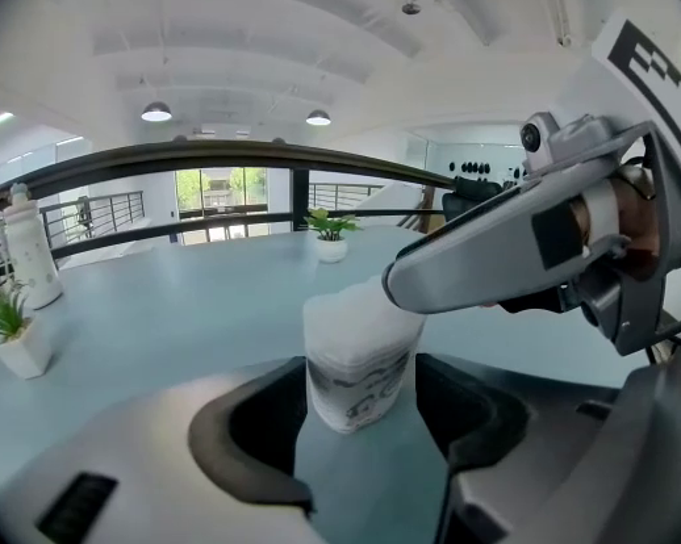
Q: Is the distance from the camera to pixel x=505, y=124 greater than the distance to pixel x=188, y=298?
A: Yes.
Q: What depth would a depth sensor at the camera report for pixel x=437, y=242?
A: 0.07 m from the camera.
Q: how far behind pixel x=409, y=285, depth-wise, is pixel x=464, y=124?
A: It's 2.39 m farther away.
